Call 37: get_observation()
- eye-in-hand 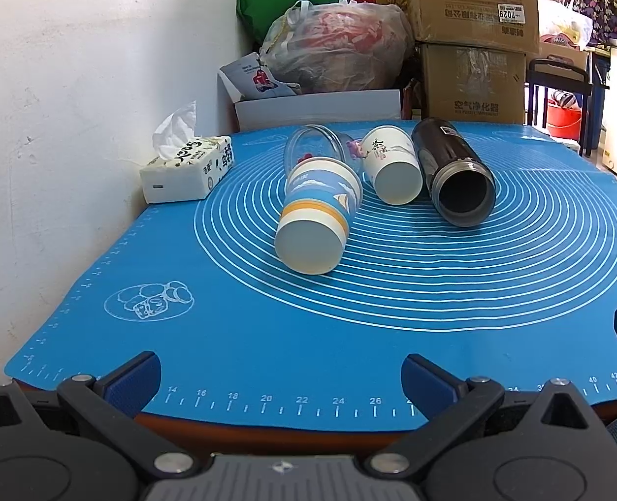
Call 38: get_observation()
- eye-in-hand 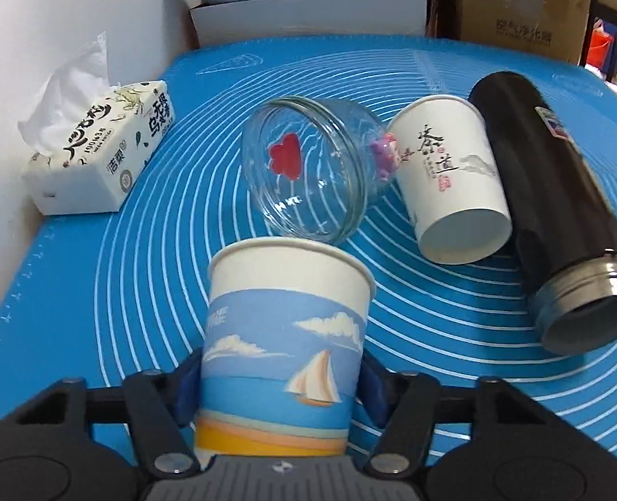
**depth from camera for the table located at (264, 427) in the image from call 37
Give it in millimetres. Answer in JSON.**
{"answer_mm": 169}

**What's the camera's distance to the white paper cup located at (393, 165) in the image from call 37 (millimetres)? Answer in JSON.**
{"answer_mm": 347}

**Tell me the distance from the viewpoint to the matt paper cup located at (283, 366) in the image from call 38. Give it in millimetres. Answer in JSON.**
{"answer_mm": 102}

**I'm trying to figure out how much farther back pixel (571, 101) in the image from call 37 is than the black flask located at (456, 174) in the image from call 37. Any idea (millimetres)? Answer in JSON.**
{"answer_mm": 1482}

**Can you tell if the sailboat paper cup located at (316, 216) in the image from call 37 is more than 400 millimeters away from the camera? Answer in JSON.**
{"answer": false}

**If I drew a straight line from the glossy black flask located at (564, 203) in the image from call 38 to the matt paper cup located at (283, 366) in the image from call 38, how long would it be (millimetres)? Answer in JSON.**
{"answer_mm": 146}

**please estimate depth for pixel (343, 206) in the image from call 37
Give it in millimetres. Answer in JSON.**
{"answer_mm": 279}

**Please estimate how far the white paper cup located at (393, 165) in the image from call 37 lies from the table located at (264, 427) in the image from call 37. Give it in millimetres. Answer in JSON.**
{"answer_mm": 269}

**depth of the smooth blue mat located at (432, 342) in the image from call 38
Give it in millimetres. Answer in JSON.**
{"answer_mm": 167}

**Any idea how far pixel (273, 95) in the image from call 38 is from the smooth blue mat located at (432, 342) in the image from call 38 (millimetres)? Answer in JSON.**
{"answer_mm": 286}

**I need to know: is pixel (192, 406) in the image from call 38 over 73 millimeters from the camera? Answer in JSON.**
{"answer": true}

